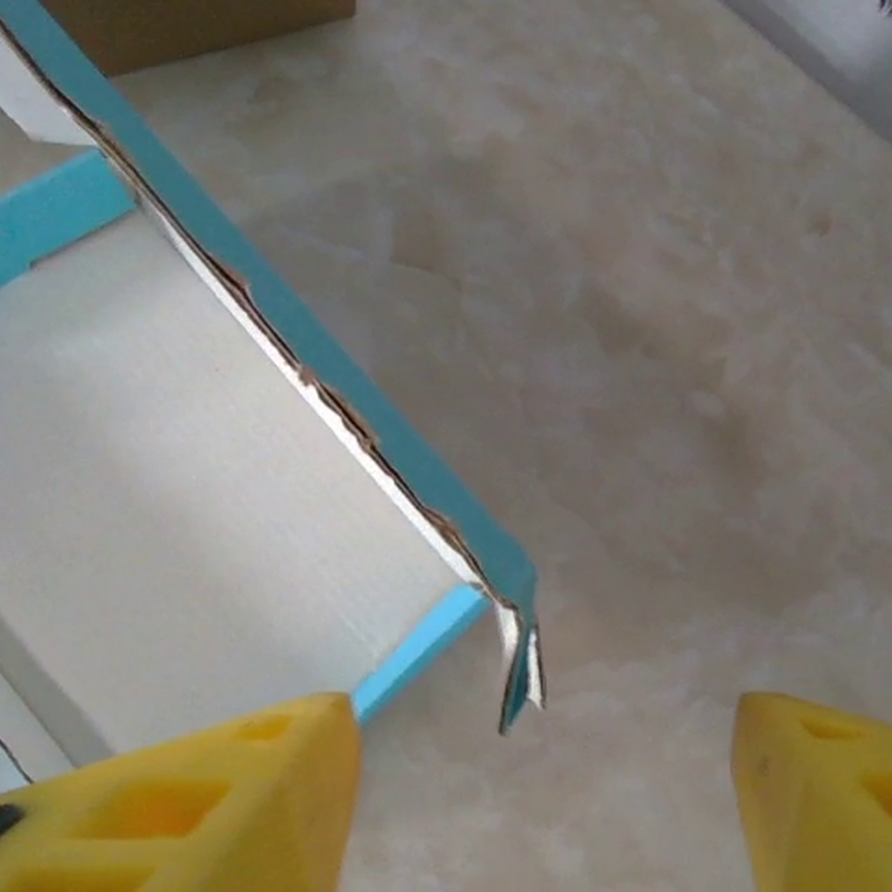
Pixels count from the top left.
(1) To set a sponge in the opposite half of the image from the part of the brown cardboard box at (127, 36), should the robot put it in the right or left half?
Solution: right
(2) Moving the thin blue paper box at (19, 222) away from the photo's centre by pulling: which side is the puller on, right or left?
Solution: left
